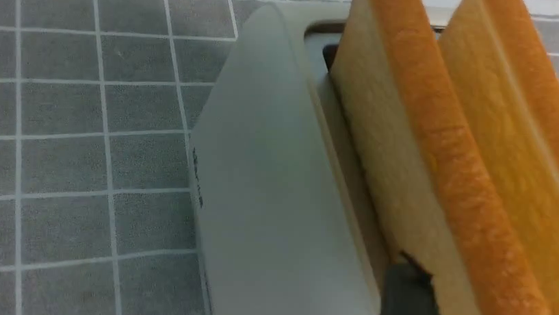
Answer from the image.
the spot at pixel (92, 303) distance from viewpoint (centimetres) = 32.1
depth separation the spot at pixel (7, 296) to the spot at pixel (141, 7) (centimetres) = 11.6
the spot at pixel (7, 296) to the spot at pixel (141, 7) straight line (centimetres) = 21.2
sensor-to-spot at pixel (145, 261) distance (centimetres) = 34.0
camera depth of the spot at pixel (163, 243) (centimetres) = 34.8
lens-to-spot at pixel (170, 206) distance (centimetres) = 36.1
d(the spot at pixel (92, 303), the spot at pixel (16, 209)) (centimetres) = 6.6
the spot at pixel (145, 261) → the spot at pixel (170, 206) length (centimetres) = 3.7
